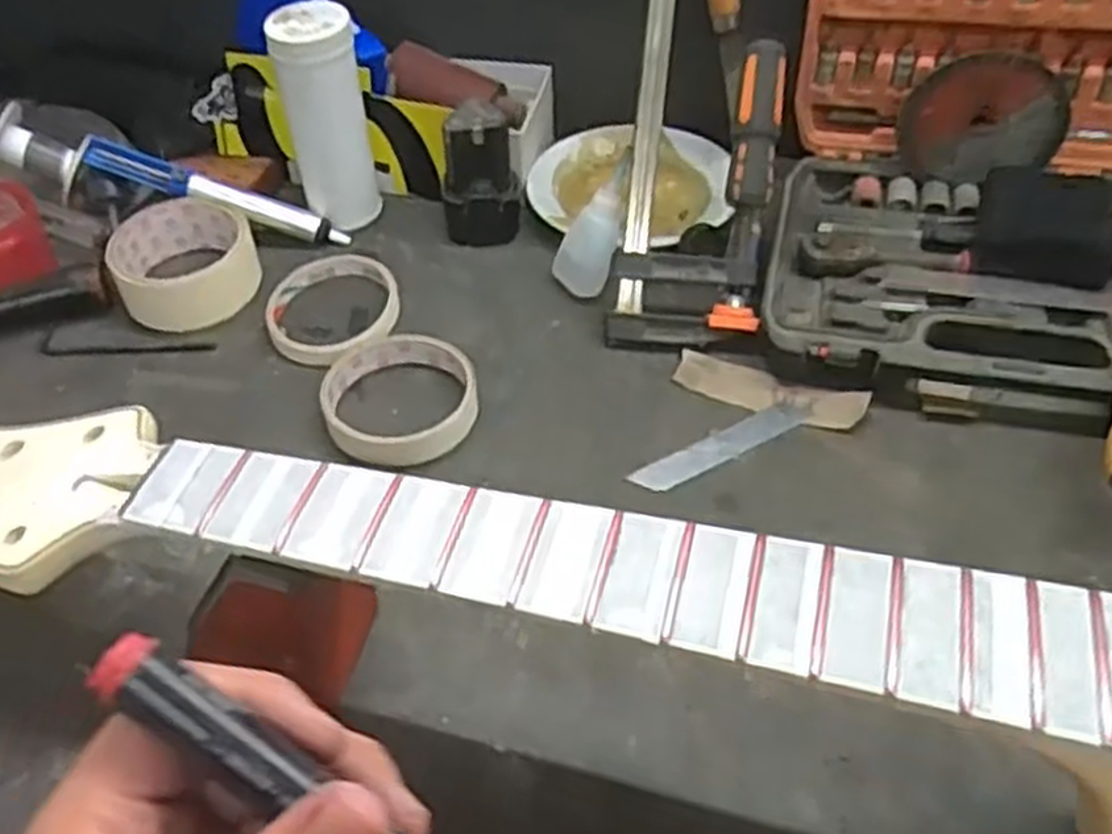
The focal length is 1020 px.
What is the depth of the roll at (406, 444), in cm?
55.4
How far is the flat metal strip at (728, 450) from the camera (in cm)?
52.9
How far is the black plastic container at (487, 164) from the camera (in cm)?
64.2
